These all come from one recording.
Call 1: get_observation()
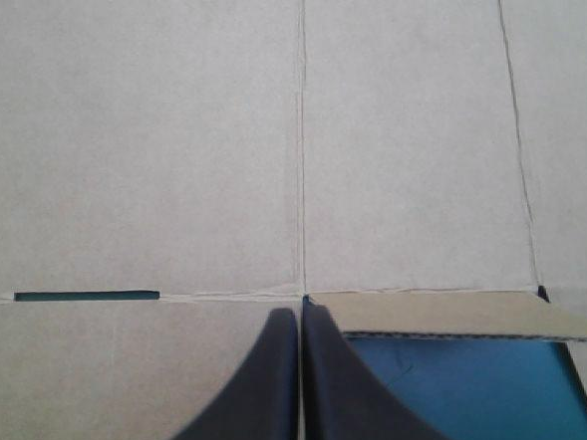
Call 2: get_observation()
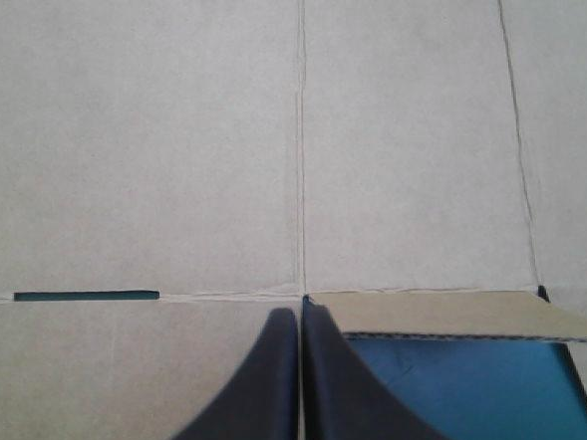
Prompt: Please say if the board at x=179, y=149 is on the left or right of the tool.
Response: Left

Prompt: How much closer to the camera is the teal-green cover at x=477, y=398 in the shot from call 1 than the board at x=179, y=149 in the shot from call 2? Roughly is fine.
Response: 36 mm

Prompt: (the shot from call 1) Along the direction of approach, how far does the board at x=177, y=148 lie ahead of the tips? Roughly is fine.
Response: Approx. 137 mm

